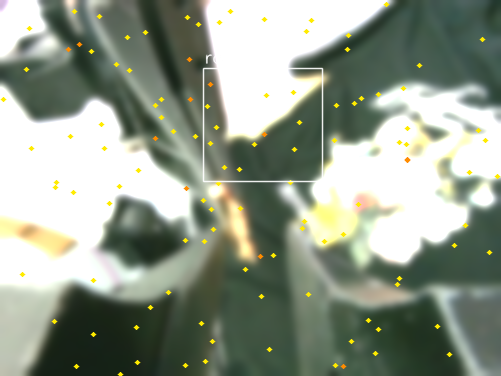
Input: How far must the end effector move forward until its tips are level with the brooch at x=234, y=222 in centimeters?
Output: About 0.5 centimetres
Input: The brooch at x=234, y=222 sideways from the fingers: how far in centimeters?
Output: 0.9 centimetres left
